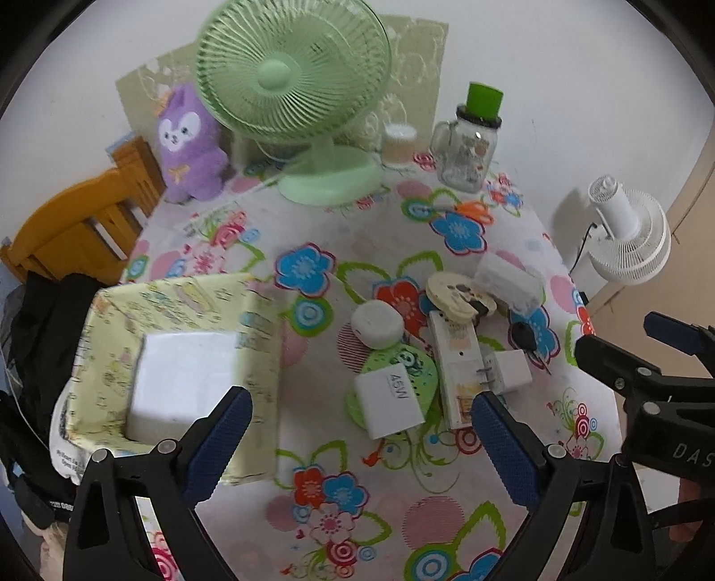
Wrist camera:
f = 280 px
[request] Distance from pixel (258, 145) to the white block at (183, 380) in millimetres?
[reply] 434 mm
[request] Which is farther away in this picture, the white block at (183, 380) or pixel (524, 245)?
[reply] Pixel (524, 245)
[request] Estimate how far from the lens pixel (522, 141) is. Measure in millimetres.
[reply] 439 mm
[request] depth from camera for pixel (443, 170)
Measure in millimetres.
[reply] 395 mm
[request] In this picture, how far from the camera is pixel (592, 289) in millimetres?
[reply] 1029 mm
